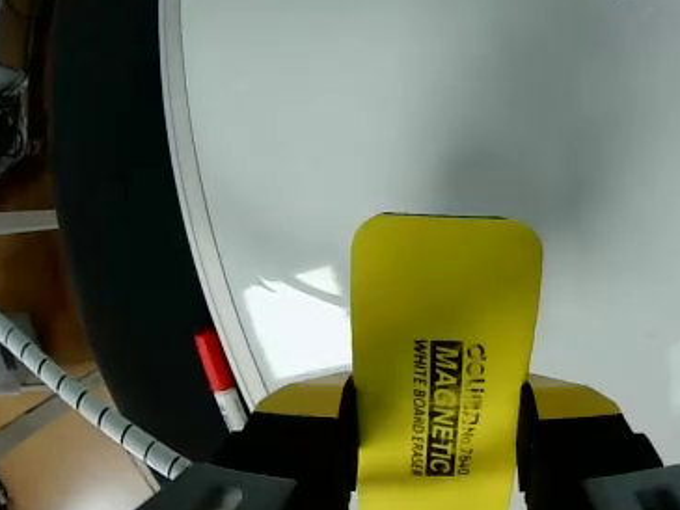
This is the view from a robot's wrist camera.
Out of the eraser @ 446,350 and the spot at pixel 192,77, which is closer in?
the eraser @ 446,350

What's the depth of the spot at pixel 500,138 in this frame (cm)?
approximately 18.9 centimeters

Am I right that the spot at pixel 179,397 is closer to the camera than the spot at pixel 649,352, or not?
no

